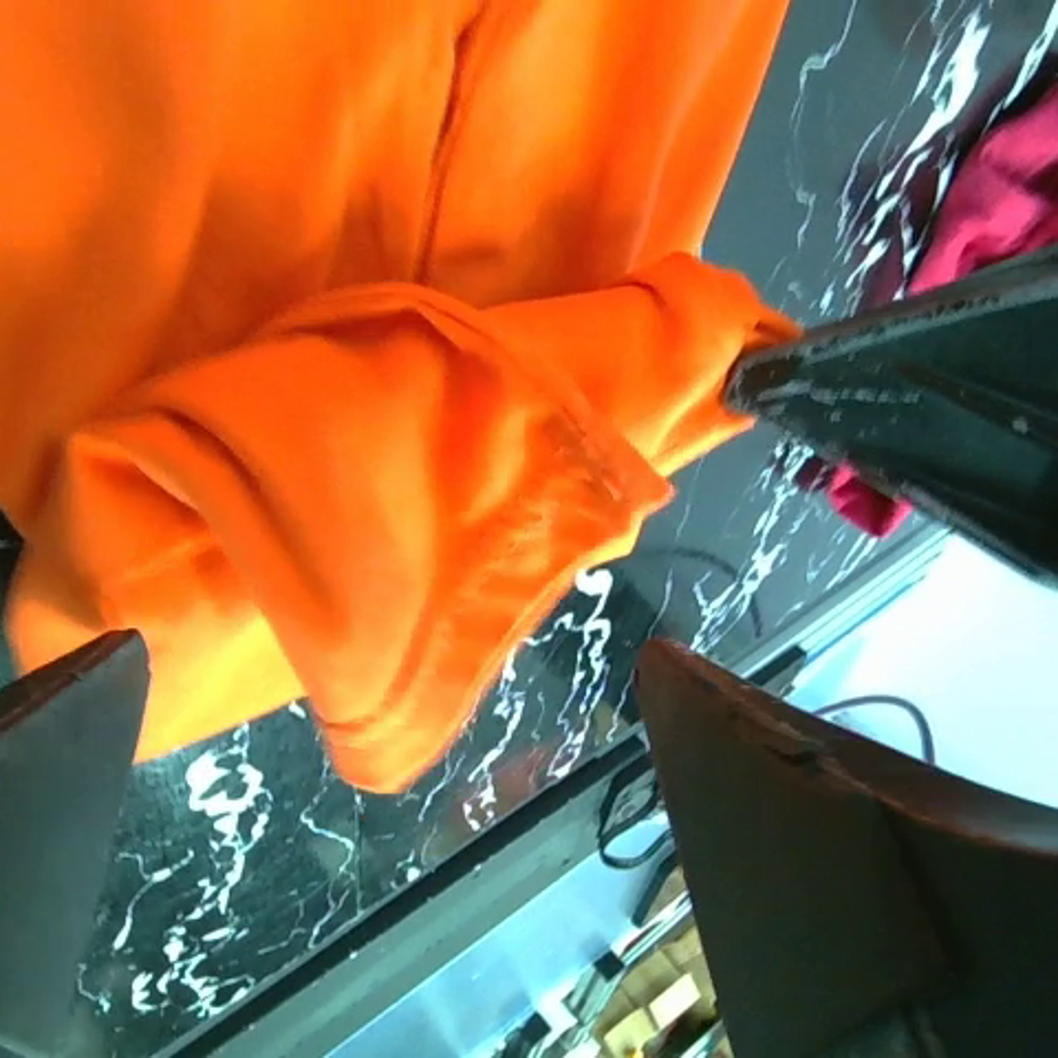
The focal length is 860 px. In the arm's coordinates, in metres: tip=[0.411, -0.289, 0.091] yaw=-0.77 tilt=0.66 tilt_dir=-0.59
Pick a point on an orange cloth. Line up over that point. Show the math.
Orange cloth: at (336, 342)
Spot straight below the gripper: (369, 623)
Offset right in the picture ≈ 0.018 m (measured parallel to the ground, though from here the point appears left of the landing spot)
Offset up in the picture ≈ 0.035 m
Picture right, in the arm's axes = (cos(yaw), sin(yaw)) = (cos(-0.77), sin(-0.77)) = (0.718, -0.696)
Picture up, in the arm's axes = (-sin(yaw), cos(yaw)) = (0.696, 0.718)
Move = offset right * picture right + offset up * picture up = 0.018 * (0.718, -0.696) + 0.035 * (0.696, 0.718) = (0.037, 0.013) m
Goal = tip + move = (0.411, -0.289) + (0.037, 0.013) = (0.448, -0.276) m
Length of the move = sqrt(0.037^2 + 0.013^2) = 0.039 m
Lined up already (within 0.02 m)? 0.039 >= 0.02, so no
